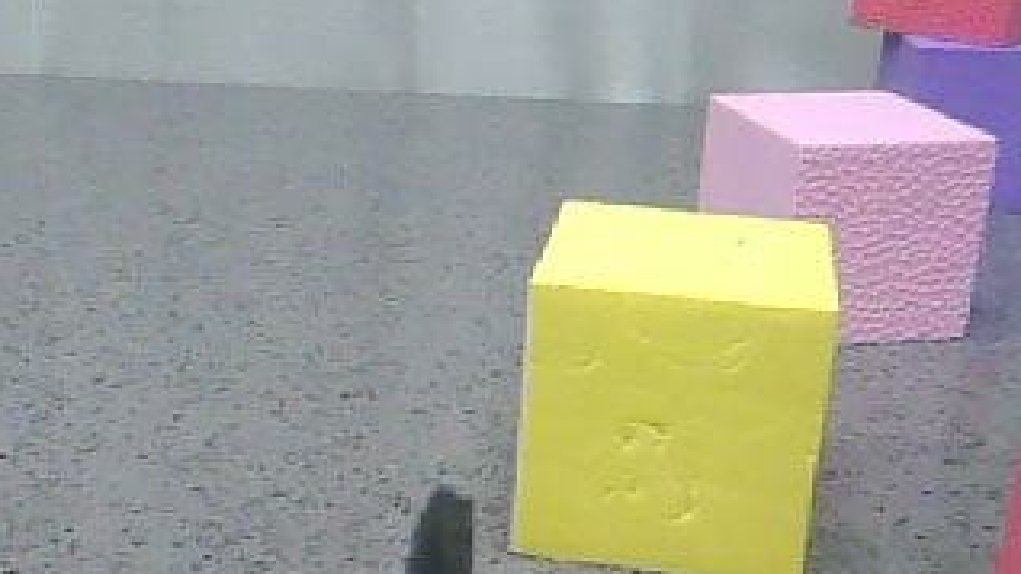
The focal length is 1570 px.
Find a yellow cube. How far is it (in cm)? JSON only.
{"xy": [679, 325], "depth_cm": 30.7}
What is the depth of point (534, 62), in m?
0.746
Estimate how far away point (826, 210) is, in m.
0.437
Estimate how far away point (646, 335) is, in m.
0.309
